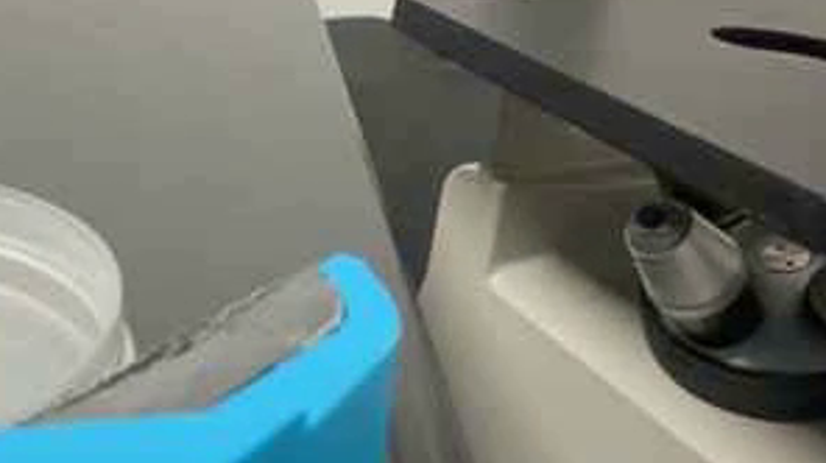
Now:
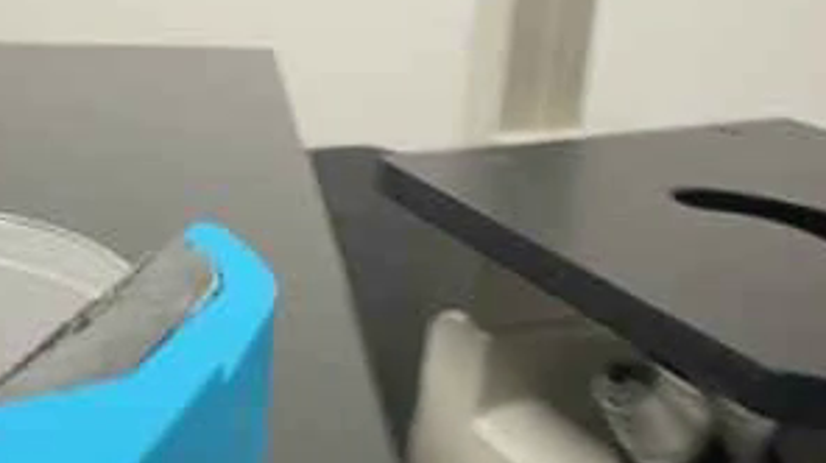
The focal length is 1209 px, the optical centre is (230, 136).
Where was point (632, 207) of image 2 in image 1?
[671, 45]
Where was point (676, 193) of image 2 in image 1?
[718, 32]
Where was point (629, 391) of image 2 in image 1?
[660, 237]
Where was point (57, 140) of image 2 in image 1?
out of view
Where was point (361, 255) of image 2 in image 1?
[370, 124]
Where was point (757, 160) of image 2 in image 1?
[805, 4]
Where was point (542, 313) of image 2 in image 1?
[564, 166]
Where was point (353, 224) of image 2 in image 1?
[362, 94]
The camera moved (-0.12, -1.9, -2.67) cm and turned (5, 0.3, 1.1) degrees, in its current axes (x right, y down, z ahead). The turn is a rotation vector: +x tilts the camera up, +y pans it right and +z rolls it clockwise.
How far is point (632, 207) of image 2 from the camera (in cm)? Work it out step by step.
In image 1: (671, 45)
Lens distortion: small
With the camera's turn undone = (671, 45) rotated by (-5, -0.3, -1.1) degrees = (662, 142)
Shift in y = 142 - 207 = -65 px
Pixels from centre = 142 - 136 = 6 px
Depth = (focal length * move down - pixels from centre * move ahead) / shift = (1209 * (-1.9) - 6 * (-2.67)) / (-65) = (-2297.1 - (-16.02)) / (-65) = -2281.08 / (-65) = 35.1 cm
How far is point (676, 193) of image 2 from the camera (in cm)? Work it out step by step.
In image 1: (718, 32)
Lens distortion: small
With the camera's turn undone = (718, 32) rotated by (-5, -0.3, -1.1) degrees = (708, 129)
Shift in y = 129 - 193 = -64 px
Pixels from centre = 129 - 136 = -7 px
Depth = (focal length * move down - pixels from centre * move ahead) / shift = (1209 * (-1.9) - (-7) * (-2.67)) / (-64) = (-2297.1 - 18.69) / (-64) = -2315.79 / (-64) = 36.2 cm
